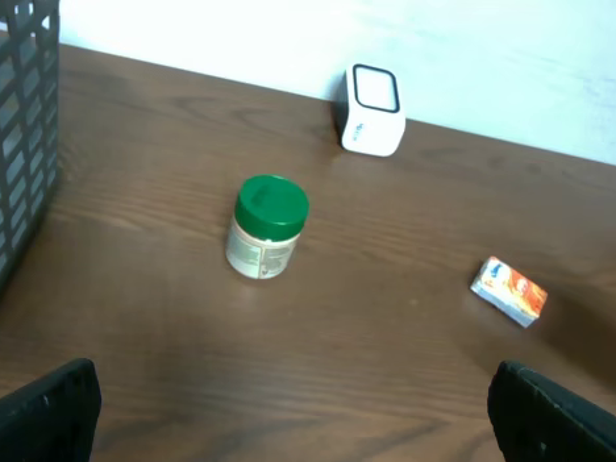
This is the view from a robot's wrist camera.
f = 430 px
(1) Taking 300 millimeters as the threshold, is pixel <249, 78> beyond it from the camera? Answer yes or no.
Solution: yes
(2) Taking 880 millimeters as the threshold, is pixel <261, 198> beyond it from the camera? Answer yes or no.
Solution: no
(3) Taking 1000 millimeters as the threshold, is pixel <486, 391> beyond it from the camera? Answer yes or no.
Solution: no
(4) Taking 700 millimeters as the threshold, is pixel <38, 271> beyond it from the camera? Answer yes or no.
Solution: no
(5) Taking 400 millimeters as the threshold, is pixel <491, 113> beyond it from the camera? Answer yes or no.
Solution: yes
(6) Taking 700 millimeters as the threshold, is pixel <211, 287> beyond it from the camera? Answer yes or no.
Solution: no
